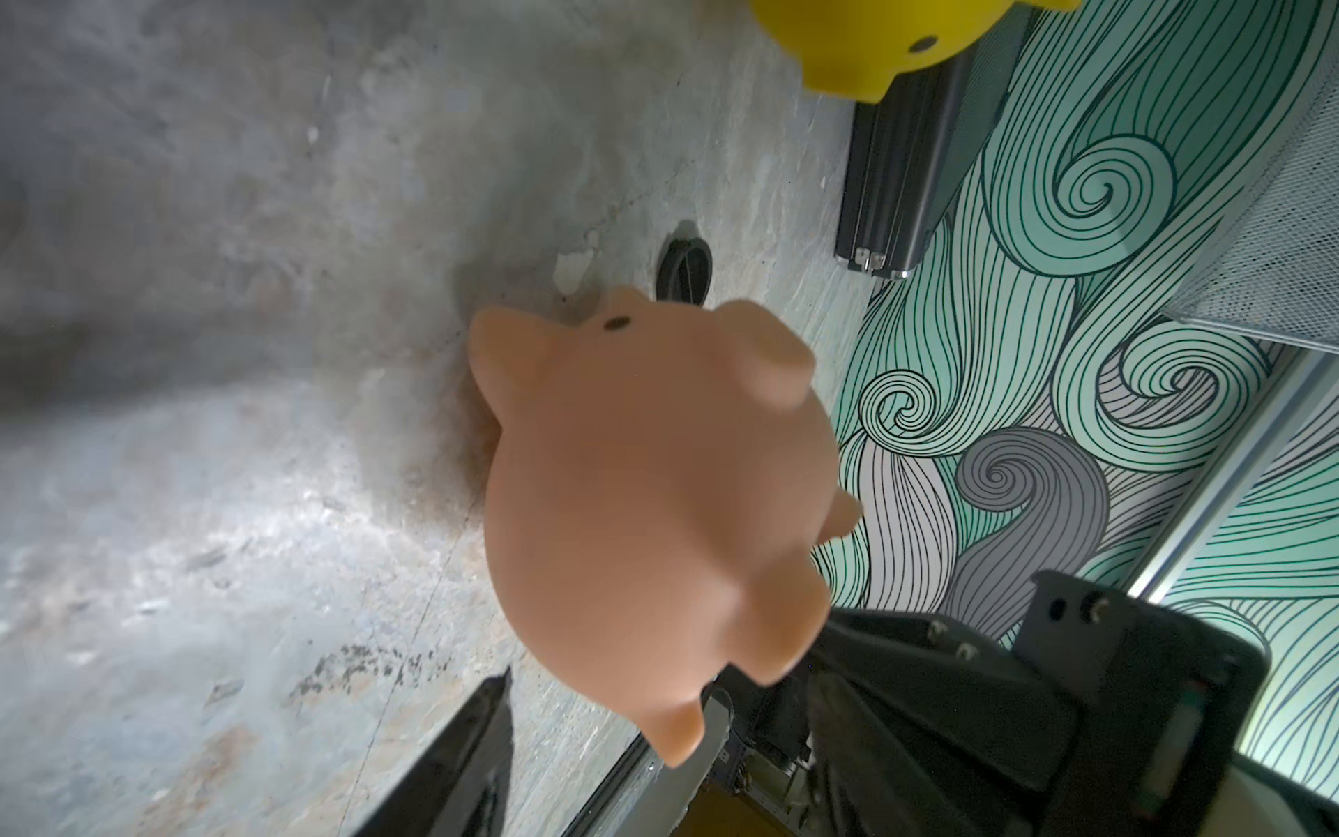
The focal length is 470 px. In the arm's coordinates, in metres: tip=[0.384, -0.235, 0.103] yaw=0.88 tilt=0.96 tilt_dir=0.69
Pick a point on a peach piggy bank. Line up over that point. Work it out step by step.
Peach piggy bank: at (667, 498)
Going straight down, the gripper lands at: (404, 494)
Gap right in the picture ≈ 0.025 m
Gap up in the picture ≈ 0.021 m
Picture right, in the arm's axes = (cos(yaw), sin(yaw)) = (cos(0.88), sin(0.88)) = (0.637, 0.771)
Picture up, in the arm's axes = (-sin(yaw), cos(yaw)) = (-0.771, 0.637)
Move = gap right · picture right + gap up · picture up = 0.025 · (0.637, 0.771) + 0.021 · (-0.771, 0.637) = (0.000, 0.033) m
Goal = tip + move = (0.384, -0.235) + (0.000, 0.033) = (0.384, -0.202) m
Length of the move = √(0.000² + 0.033²) = 0.033 m
Lined up to begin with (within 0.02 m)? 0.033 ≥ 0.02, so no
